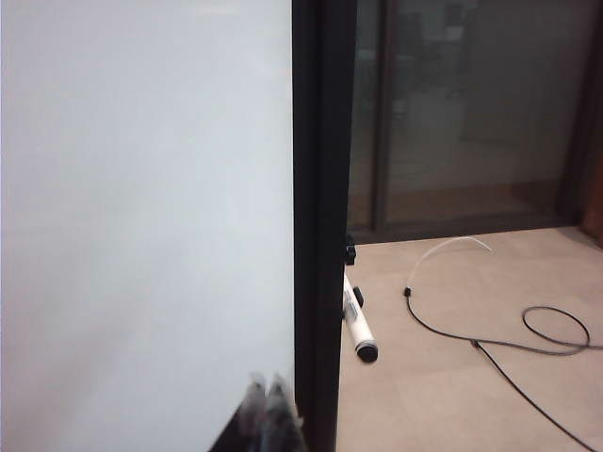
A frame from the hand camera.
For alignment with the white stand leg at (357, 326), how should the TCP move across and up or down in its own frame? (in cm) right 4.3 centimeters, down 15.2 centimeters
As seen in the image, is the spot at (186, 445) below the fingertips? yes
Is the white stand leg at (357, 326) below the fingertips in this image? no
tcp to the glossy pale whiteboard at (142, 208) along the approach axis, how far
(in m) ~0.193 meters
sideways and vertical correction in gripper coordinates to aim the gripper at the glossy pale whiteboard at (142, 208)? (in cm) left 10.8 centimeters, down 6.3 centimeters
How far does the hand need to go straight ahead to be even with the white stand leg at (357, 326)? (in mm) ~174 millimeters
